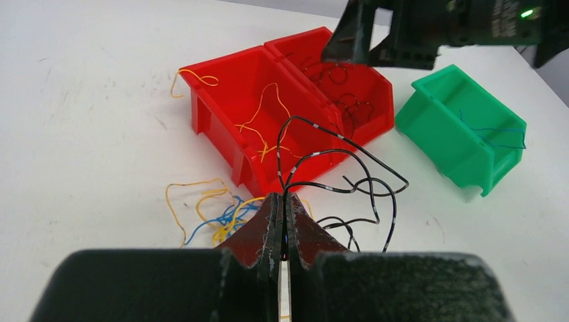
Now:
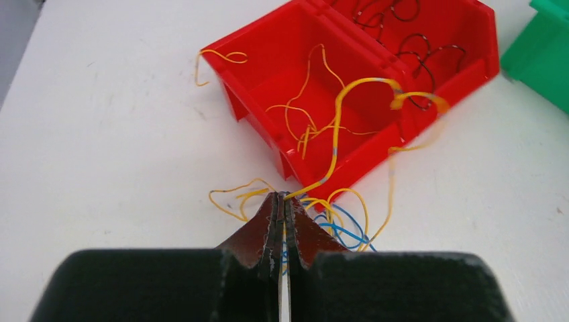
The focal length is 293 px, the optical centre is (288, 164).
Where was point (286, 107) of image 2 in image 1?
[242, 127]
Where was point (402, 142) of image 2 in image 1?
[331, 165]
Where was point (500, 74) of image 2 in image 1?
[394, 127]
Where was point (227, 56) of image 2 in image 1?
[202, 78]
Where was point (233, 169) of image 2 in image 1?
[190, 173]
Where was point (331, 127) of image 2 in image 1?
[280, 147]
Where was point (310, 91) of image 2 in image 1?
[260, 119]
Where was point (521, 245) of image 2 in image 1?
[405, 244]
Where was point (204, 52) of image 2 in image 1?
[182, 71]
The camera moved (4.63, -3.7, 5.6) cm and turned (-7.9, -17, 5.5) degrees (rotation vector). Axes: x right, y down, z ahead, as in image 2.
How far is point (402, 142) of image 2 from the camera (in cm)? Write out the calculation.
Same point in image 1: (331, 165)
Lens distortion: small
With the camera's turn undone = (331, 165) rotated by (7.9, 17, -5.5) degrees = (426, 113)
Disparity in y = 113 - 142 = -29 px
Pixels from centre = 113 - 164 = -51 px
Depth = (focal length * move down - pixels from centre * move ahead) / disparity = (293 * (-3.7) - (-51) * 5.6) / (-29) = (-1084.1 - (-285.6)) / (-29) = -798.5 / (-29) = 27.5 cm
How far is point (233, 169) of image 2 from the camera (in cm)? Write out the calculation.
Same point in image 1: (190, 173)
Lens distortion: small
With the camera's turn undone = (190, 173) rotated by (7.9, 17, -5.5) degrees = (280, 138)
Disparity in x = 280 - 233 = 47 px
Pixels from centre = 280 - 288 = -8 px
Depth = (focal length * move right - pixels from centre * move ahead) / disparity = (293 * 4.63 - (-8) * 5.6) / 47 = (1356.59 - (-44.8)) / 47 = 1401.39 / 47 = 29.8 cm
